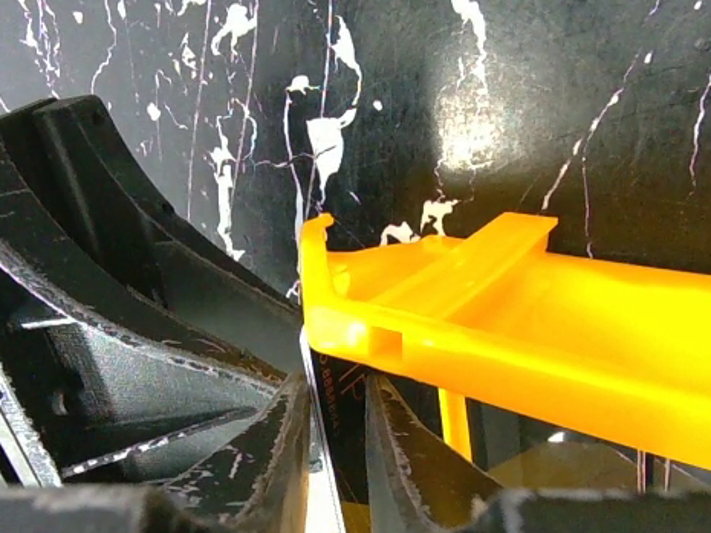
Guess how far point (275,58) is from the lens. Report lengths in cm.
19.0 centimetres, roughly.
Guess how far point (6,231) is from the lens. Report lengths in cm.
12.0 centimetres, roughly.
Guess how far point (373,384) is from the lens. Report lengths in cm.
13.1 centimetres, roughly.
